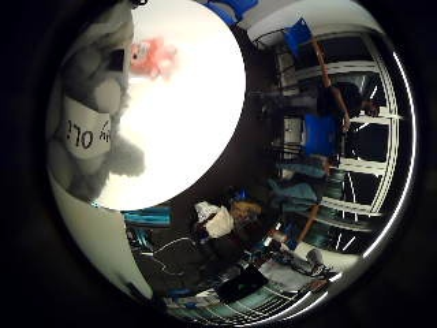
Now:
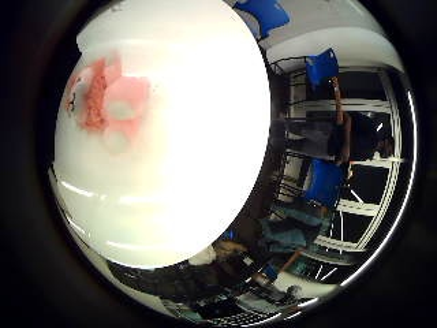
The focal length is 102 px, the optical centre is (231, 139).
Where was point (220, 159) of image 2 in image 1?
[214, 86]
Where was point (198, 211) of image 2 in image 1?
[204, 119]
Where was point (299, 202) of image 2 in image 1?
[300, 157]
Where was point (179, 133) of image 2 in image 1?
[190, 72]
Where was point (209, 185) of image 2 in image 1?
[209, 101]
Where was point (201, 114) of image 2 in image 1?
[200, 64]
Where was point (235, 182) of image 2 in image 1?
[227, 103]
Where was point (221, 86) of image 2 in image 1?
[208, 52]
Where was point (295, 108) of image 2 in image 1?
[285, 78]
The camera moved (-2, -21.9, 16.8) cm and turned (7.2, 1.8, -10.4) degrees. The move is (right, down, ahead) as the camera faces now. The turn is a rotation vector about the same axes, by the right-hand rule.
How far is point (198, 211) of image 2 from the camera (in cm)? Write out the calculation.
Match in image 1: (204, 119)
Lens distortion: too large to triangulate
Depth by eye ≈ 20.9 cm
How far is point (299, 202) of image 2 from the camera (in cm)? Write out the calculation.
Match in image 1: (300, 157)
Lens distortion: too large to triangulate
Depth by eye ≈ 94.0 cm
